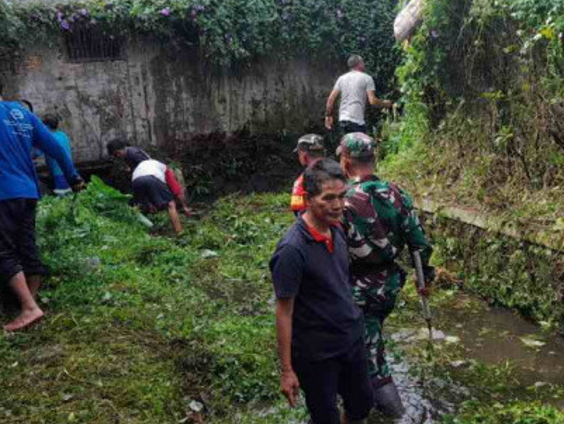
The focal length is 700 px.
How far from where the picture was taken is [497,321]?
593 centimetres

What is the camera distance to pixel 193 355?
5145 millimetres

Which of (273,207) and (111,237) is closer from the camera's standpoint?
(111,237)

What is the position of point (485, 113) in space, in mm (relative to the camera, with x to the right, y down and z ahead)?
(2147, -1037, 7304)

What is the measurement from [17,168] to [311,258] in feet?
10.1

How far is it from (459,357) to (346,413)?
5.30 feet

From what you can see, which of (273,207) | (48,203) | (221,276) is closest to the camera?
(221,276)

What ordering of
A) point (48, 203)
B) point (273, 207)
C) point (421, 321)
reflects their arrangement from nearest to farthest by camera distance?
point (421, 321) < point (48, 203) < point (273, 207)

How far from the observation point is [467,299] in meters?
6.54

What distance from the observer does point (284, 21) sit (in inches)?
506

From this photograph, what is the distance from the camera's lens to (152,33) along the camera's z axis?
41.3 ft

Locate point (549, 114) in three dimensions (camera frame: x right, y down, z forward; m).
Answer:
(2.38, -0.87, 6.16)

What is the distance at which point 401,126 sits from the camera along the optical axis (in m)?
10.1

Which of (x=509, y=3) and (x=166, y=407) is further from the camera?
(x=509, y=3)

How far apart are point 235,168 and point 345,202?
9.10 meters

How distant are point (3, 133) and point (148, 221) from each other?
425 cm

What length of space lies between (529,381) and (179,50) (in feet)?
31.9

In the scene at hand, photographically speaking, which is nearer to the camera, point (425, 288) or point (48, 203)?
point (425, 288)

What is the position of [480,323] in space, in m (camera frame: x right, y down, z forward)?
(1.70, 0.95, 5.95)

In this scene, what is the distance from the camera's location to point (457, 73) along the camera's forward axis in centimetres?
786

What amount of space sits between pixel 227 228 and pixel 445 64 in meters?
3.82

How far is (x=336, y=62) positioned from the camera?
13389 millimetres

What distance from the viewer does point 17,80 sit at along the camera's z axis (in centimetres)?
1248
